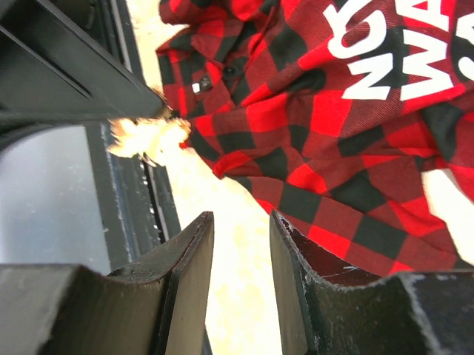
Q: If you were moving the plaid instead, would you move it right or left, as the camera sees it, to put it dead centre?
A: left
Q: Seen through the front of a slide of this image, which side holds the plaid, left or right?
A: right
